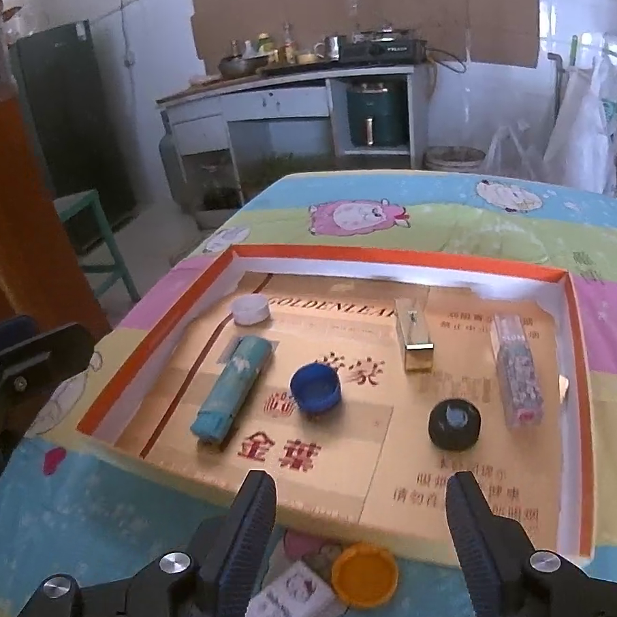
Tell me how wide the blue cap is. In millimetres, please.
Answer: 30mm.
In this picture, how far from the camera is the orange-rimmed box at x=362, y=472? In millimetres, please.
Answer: 226mm.
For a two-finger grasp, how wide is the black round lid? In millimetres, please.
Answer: 29mm.
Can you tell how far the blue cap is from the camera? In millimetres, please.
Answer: 254mm.
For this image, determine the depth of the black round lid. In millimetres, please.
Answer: 227mm.
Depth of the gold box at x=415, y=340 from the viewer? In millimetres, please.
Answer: 262mm.
